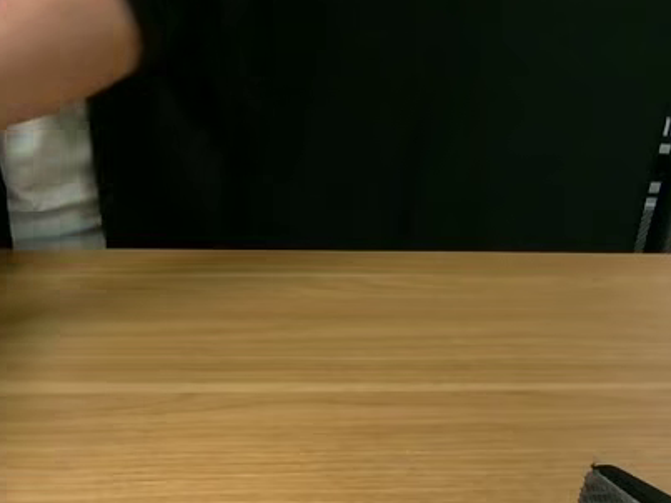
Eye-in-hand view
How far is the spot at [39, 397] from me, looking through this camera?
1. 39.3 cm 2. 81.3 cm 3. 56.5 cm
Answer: 1. 39.3 cm
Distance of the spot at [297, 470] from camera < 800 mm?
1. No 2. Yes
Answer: 2. Yes
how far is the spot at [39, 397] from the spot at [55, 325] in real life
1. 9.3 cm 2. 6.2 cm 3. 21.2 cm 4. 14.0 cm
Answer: 1. 9.3 cm
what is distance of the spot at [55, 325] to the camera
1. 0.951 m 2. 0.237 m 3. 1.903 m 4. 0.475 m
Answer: 4. 0.475 m
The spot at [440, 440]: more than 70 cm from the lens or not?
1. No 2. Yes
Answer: 1. No
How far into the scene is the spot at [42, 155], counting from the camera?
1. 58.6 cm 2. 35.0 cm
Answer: 1. 58.6 cm
